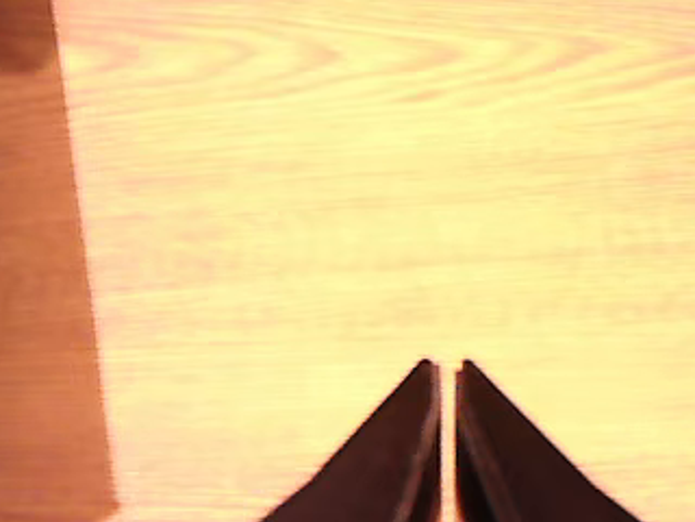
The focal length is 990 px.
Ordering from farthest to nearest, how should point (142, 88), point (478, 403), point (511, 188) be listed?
point (142, 88), point (511, 188), point (478, 403)

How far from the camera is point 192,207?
0.282 metres

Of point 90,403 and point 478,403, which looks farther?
point 90,403

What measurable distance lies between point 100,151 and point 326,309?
0.309ft

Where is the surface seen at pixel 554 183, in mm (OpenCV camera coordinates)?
(59, -22, 278)

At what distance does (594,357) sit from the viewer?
0.780 feet

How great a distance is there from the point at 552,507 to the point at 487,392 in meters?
0.027

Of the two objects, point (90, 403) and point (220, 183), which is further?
point (220, 183)

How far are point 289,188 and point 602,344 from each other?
0.100 m

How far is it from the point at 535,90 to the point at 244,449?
0.148 m

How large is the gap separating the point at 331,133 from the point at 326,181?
21 millimetres

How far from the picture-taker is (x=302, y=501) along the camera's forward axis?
0.308 feet

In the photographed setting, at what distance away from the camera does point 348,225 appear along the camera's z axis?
27.3cm

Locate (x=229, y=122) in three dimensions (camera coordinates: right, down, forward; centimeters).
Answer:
(-3.6, -4.3, 30.6)

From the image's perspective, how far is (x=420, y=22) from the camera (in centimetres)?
33.5

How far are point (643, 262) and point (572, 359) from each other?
0.125 feet

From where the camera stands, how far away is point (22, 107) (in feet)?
1.041

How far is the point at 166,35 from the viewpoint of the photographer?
0.339 m

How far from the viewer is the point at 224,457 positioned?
0.229 m

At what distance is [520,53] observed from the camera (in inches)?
12.57

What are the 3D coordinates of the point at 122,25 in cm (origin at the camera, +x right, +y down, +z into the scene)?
(-7.8, -8.2, 34.5)

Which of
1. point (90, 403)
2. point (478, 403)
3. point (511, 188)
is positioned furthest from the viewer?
point (511, 188)
